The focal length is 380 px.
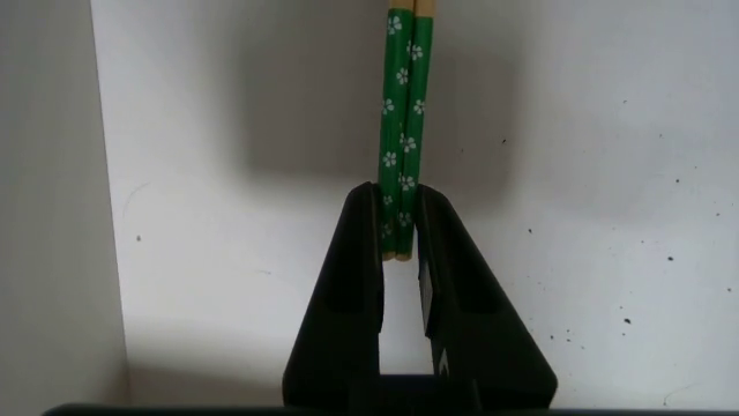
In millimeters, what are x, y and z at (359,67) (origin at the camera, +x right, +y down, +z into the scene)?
(-3, -50, 135)

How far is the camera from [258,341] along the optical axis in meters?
0.178

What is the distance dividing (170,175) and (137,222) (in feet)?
0.088

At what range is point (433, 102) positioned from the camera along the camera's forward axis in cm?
13.8

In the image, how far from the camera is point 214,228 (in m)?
0.159

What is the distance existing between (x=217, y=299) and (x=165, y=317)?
0.088 feet

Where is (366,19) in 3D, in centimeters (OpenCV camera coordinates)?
(-0.1, -6.5, 13.0)

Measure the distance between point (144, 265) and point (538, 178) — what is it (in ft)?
0.547

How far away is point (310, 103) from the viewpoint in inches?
5.54

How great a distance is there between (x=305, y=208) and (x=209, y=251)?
4.7cm

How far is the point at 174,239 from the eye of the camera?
16.1 centimetres

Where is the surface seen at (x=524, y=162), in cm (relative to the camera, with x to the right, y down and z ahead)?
(5.9, -1.7, 14.3)

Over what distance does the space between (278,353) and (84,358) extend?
7.9 centimetres

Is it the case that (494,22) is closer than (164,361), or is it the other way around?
(494,22)

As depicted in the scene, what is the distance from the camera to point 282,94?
140mm

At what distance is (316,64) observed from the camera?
0.136 metres

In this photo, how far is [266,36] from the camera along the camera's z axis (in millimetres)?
134

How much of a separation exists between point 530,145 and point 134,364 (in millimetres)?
205

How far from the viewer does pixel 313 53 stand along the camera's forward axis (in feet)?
0.443

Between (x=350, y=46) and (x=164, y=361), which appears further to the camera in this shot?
(x=164, y=361)
